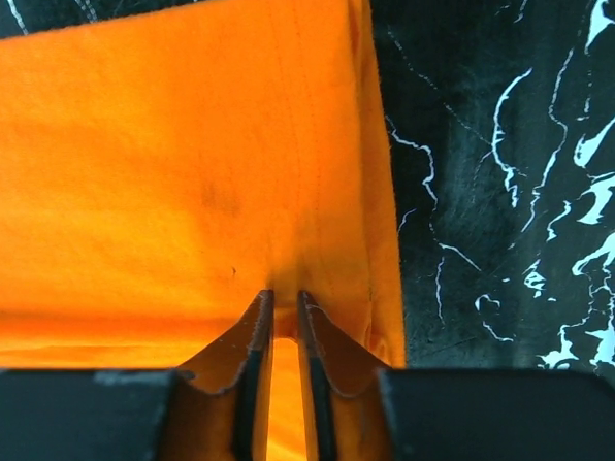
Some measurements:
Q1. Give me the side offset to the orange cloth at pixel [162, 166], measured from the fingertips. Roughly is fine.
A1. 4 centimetres to the left.

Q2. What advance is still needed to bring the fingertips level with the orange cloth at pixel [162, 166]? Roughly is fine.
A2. 3 centimetres.

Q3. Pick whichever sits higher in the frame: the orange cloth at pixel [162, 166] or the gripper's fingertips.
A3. The orange cloth at pixel [162, 166].

